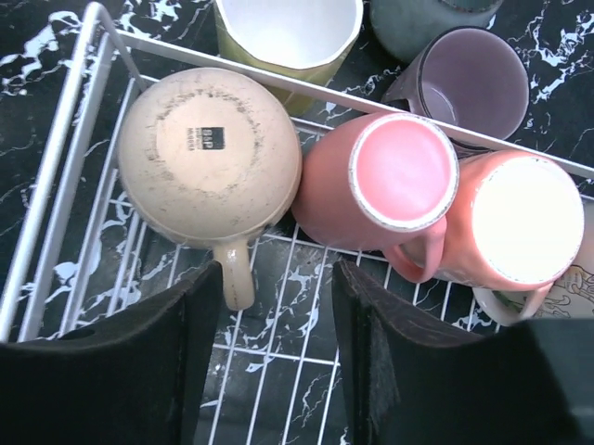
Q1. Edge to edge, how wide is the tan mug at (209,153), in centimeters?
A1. 9.0 cm.

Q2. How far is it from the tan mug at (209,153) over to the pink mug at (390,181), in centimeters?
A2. 8.8 cm.

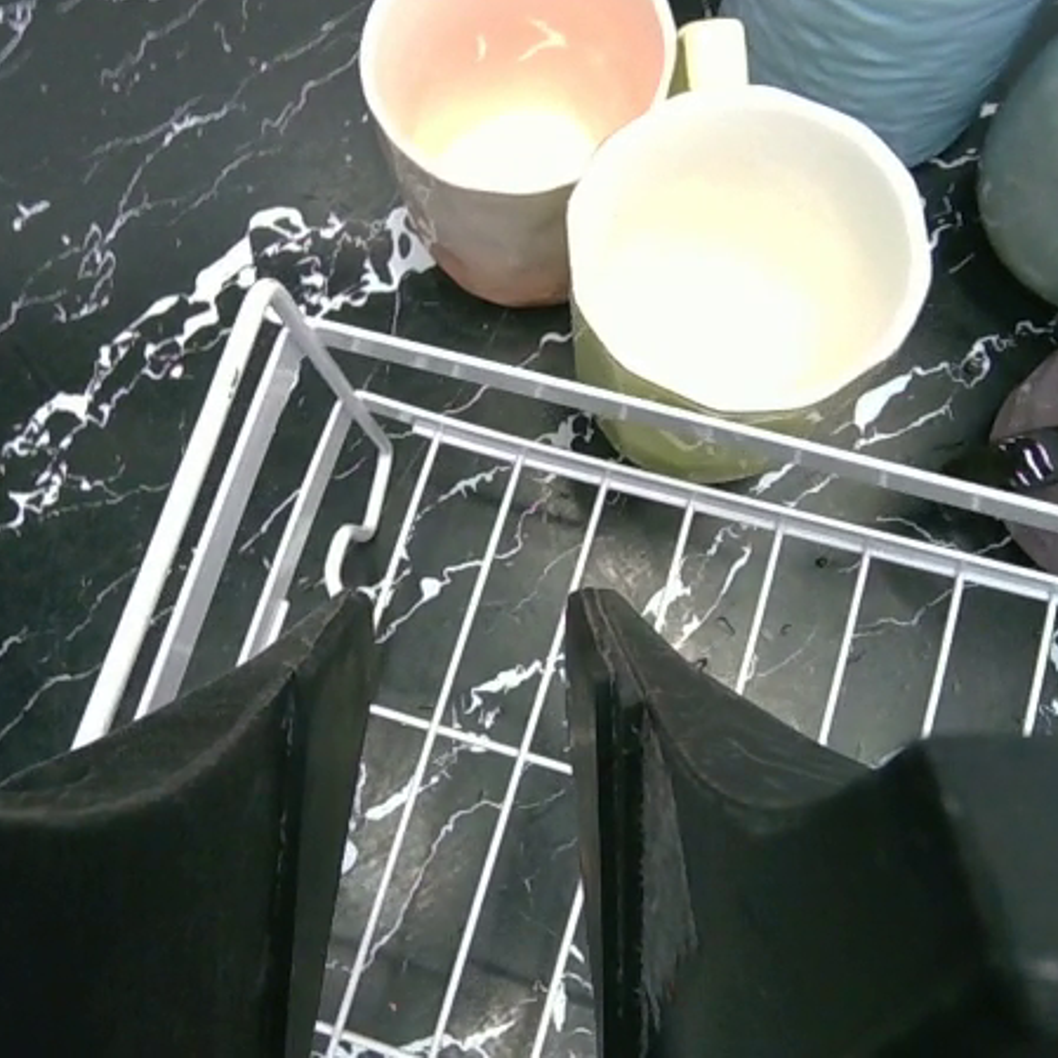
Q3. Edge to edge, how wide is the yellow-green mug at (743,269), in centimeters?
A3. 8.4 cm.

